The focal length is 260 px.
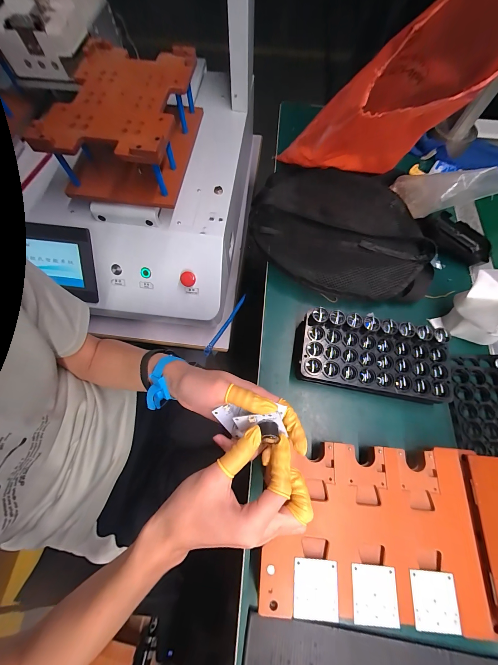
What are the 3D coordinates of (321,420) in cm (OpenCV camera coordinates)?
(9.9, 12.1, 35.5)

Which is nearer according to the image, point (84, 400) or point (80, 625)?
point (80, 625)

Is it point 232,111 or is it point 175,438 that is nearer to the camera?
point 175,438

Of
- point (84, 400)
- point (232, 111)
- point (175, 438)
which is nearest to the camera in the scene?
point (84, 400)

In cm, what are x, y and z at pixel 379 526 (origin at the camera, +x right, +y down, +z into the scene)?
(14.3, 21.3, 28.6)

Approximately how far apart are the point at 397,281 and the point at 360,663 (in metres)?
0.459

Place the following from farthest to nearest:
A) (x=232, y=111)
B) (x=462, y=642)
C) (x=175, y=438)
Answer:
1. (x=232, y=111)
2. (x=175, y=438)
3. (x=462, y=642)

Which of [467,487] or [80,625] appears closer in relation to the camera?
[80,625]

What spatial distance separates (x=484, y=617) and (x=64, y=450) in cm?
53.1

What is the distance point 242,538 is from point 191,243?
1.459ft

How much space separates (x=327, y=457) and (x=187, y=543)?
0.571 feet

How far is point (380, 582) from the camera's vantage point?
267 mm

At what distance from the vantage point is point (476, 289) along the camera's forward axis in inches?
12.84

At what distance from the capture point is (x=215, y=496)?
0.224 m

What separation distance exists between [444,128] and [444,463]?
0.636 meters

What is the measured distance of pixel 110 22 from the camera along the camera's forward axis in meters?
0.522

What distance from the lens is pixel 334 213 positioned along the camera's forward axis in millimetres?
416

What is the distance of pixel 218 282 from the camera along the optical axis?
51.4 cm

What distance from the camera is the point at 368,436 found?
0.349 meters

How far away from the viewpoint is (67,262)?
519 mm

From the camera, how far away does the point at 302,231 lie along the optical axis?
1.444 ft

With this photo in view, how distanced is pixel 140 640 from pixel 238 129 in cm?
128.6

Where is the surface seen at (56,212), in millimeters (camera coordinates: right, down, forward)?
(-368, -229, 497)
